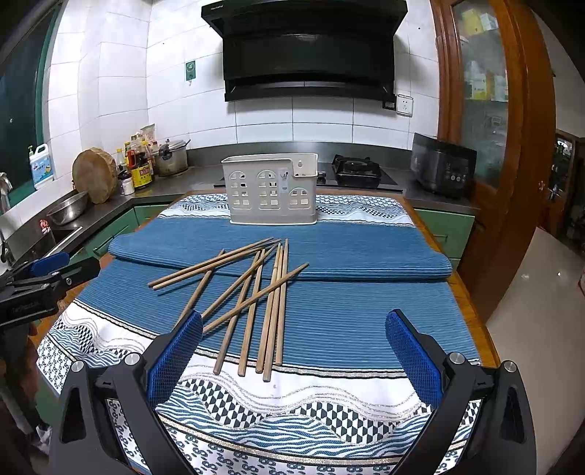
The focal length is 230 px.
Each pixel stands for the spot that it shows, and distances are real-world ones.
how far pixel (264, 215) from pixel (454, 219)
Reply in plain English.
Answer: Approximately 75.0 cm.
Camera-wise, pixel (180, 174) or pixel (247, 400), which is closer? Reply in plain English.
Answer: The closer one is pixel (247, 400).
Is the distance from the camera to pixel (285, 134) greater than the distance to pixel (454, 219)? Return a boolean.
Answer: true
